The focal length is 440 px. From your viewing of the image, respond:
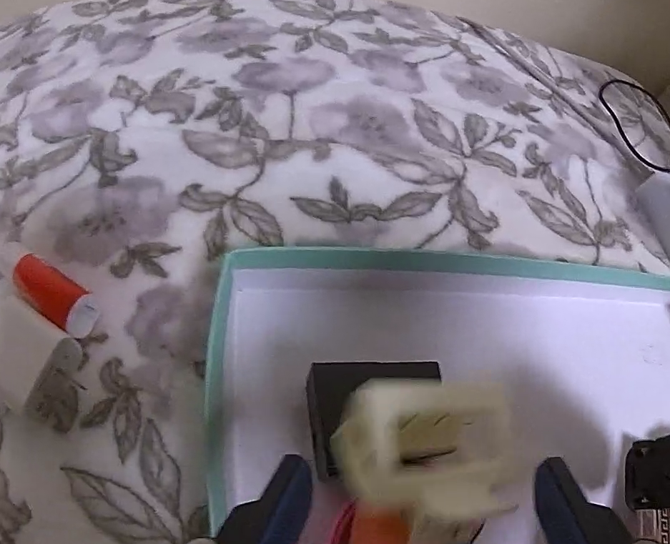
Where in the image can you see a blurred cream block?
[433,452]

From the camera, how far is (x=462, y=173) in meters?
0.26

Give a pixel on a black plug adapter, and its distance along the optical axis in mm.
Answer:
(333,402), 150 mm

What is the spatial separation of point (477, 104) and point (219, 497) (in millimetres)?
302

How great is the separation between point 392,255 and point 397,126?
12.3 cm

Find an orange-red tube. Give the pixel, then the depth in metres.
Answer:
(51, 291), 0.167 metres

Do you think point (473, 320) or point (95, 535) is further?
point (473, 320)

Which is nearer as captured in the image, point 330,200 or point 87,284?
point 87,284

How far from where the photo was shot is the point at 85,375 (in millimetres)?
174

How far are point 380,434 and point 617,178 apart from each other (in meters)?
0.30

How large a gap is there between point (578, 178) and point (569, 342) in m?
0.14

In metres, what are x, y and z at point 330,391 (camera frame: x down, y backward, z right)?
(0.042, -0.152, -0.002)

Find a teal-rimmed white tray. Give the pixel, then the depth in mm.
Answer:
(222, 387), 169 mm

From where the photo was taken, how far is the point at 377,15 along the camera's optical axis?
0.35 m

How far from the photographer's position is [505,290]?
214 mm

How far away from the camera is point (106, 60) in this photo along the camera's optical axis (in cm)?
28.2

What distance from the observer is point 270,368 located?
183mm

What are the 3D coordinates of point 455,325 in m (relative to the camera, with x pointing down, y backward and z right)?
(0.025, -0.204, 0.058)

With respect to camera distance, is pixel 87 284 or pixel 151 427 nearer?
pixel 151 427

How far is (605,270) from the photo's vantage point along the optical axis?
205 millimetres

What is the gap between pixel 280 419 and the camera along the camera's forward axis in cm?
17.3
